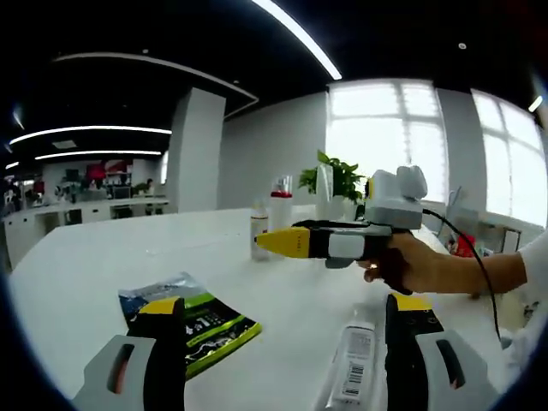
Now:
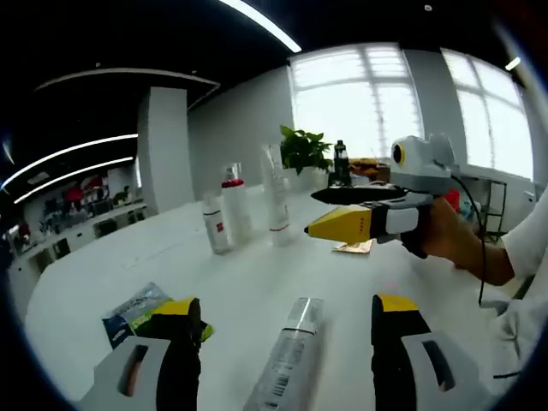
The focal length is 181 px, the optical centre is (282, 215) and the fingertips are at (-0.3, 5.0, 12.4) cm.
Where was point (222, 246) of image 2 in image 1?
[262, 253]
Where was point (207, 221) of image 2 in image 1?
[254, 225]
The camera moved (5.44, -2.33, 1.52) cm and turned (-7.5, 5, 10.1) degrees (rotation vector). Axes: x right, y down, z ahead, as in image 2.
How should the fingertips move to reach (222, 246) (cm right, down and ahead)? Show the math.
Match in image 1: (262, 253)
Lens distortion: too large to triangulate
Depth by eye ≈ 31.8 cm
Right of the camera ≈ -11.0 cm
Down from the camera ≈ 5.7 cm
From the fingertips = (right, down, depth) - fingertips = (-11.0, 5.7, 31.8) - (-0.3, 5.0, 12.4) = (-10.7, 0.7, 19.4) cm
Would closing now pinch that exact spot? no
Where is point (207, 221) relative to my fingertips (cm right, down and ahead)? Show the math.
Match in image 1: (254, 225)
Lens distortion: too large to triangulate
Depth by eye ≈ 30.4 cm
Right of the camera ≈ -13.3 cm
Down from the camera ≈ 1.1 cm
From the fingertips = (right, down, depth) - fingertips = (-13.3, 1.1, 30.4) - (-0.3, 5.0, 12.4) = (-13.0, -3.9, 18.0) cm
Would closing now pinch that exact spot? no
